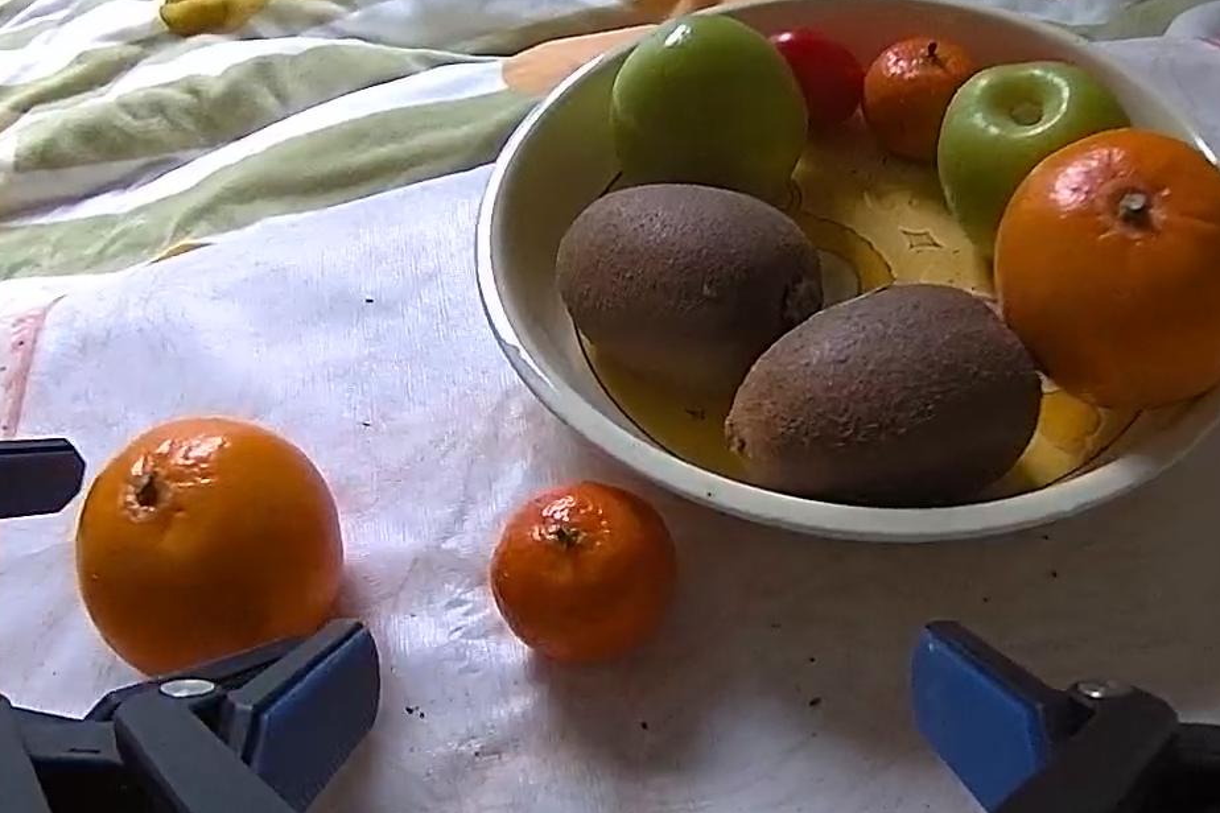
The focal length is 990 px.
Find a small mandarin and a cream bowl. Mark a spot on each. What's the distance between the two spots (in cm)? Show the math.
Small mandarin: at (581, 569), depth ~ 18.5 cm
Cream bowl: at (519, 331), depth ~ 21.7 cm
Difference in the image plane ~ 5.0 cm
Depth difference = 21.7 - 18.5 = 3.2 cm
Distance = sqrt(difference in the image plane**2 + depth difference**2) = sqrt(5.0**2 + 3.2**2) = 5.9 cm
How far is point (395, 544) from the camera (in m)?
0.229
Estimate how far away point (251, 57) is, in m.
0.717
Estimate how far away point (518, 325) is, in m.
0.219
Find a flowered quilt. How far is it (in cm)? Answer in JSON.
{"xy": [229, 28], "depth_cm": 77.7}
